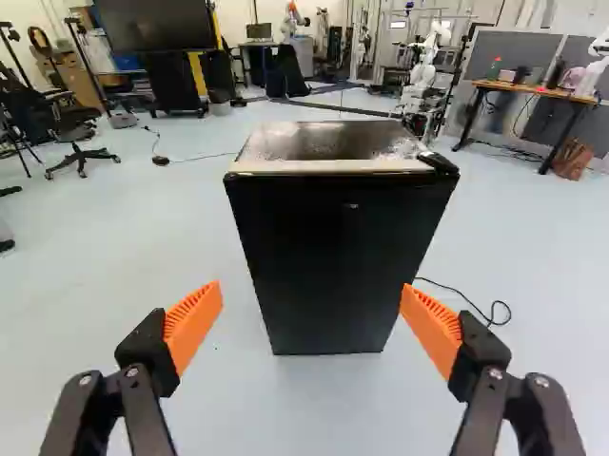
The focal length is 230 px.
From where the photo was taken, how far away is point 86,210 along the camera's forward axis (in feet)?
5.725

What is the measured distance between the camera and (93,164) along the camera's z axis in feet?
7.896

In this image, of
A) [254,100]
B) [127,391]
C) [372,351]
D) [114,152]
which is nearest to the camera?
[127,391]

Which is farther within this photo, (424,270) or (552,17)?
(552,17)

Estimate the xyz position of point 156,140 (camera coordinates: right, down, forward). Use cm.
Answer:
(-210.0, -129.8, 301.4)

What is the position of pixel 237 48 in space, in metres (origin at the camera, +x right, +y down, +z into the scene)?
(-1.960, -4.854, 5.778)

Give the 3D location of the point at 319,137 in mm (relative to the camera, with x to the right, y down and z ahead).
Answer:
(16, -281, 639)

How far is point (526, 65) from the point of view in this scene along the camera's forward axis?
2189 millimetres

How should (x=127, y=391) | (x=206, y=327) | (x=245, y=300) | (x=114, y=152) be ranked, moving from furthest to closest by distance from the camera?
(x=114, y=152) → (x=245, y=300) → (x=206, y=327) → (x=127, y=391)

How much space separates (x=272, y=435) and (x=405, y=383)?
1.676 ft

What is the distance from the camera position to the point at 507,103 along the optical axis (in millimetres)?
2576

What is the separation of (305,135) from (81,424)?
0.679m

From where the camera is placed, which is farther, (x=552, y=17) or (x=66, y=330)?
(x=552, y=17)

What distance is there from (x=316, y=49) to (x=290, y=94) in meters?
2.880

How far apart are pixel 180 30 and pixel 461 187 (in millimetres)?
3999

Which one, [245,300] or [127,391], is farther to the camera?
[245,300]

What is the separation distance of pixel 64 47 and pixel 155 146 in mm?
2869

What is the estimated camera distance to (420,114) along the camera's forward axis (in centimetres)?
255.8

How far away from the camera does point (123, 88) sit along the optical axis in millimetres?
4311

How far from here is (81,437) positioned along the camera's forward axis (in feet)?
0.257

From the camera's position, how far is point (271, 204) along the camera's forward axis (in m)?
0.472

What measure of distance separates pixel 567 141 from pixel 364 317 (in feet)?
9.748

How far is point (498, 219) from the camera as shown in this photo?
167.8 cm
